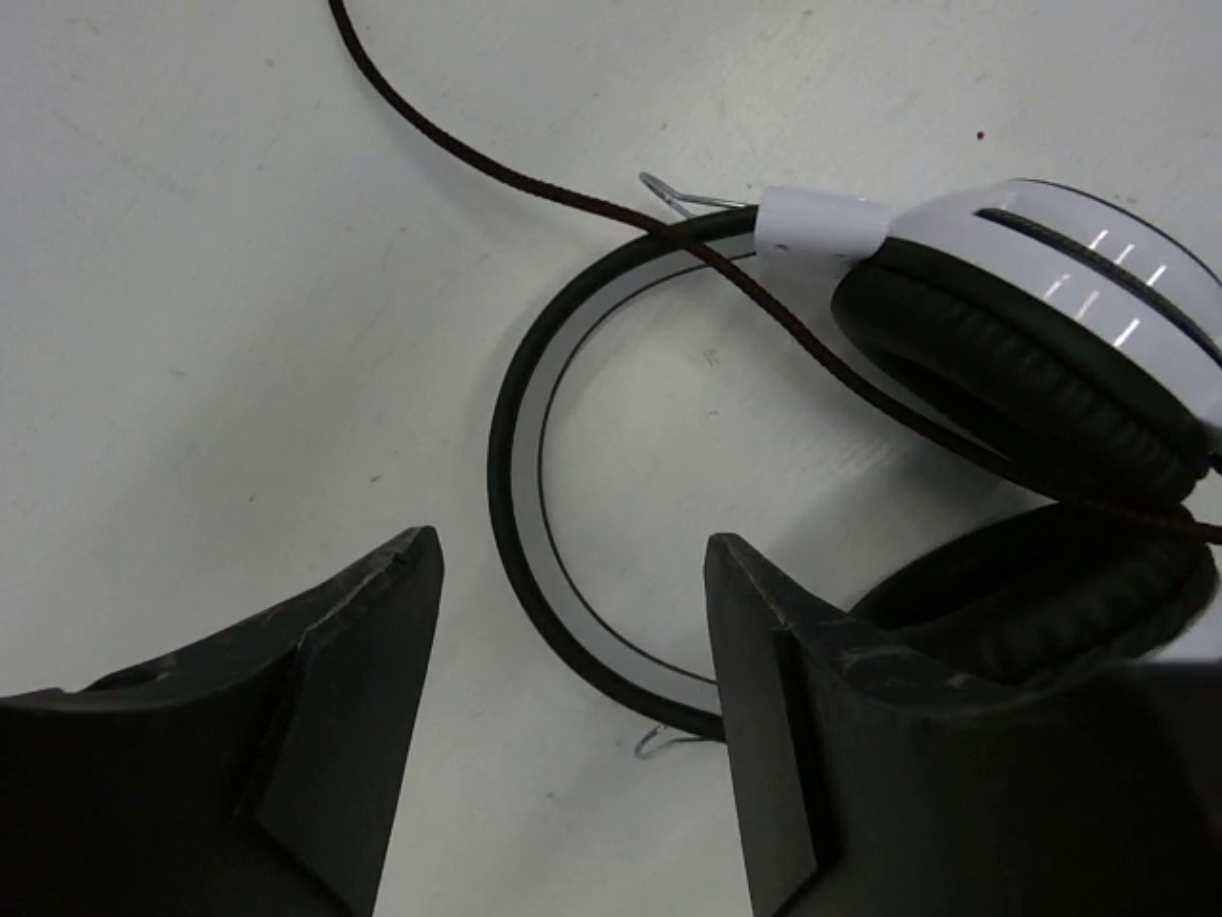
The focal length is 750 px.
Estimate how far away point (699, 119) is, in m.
0.248
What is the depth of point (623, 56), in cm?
24.8
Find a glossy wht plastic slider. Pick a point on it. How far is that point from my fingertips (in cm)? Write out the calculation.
Where the fingertips would meet: pixel (569, 550), depth ≈ 14.9 cm
Glossy wht plastic slider: pixel (812, 234), depth ≈ 19.9 cm
Forward = object depth − fingertip depth = 19.9 − 14.9 = 5.0 cm
Right of the fingertips ≈ 6.3 cm
Down from the fingertips ≈ -7.8 cm
Straight-line distance = √(forward² + right² + down²) = √(5.0² + 6.3² + (-7.8)²) = 11.2 cm
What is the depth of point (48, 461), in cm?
27.9
